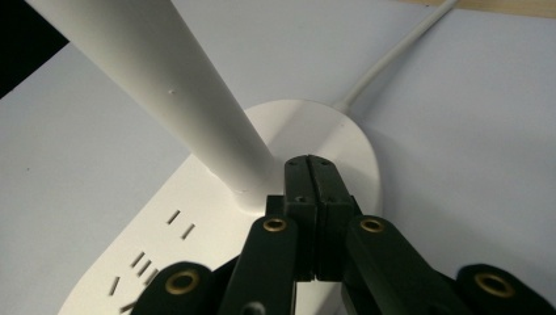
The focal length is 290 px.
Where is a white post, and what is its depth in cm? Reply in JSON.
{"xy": [131, 36], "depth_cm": 5.8}
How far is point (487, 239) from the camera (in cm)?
11.6
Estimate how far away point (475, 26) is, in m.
0.172
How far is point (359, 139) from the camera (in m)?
0.126
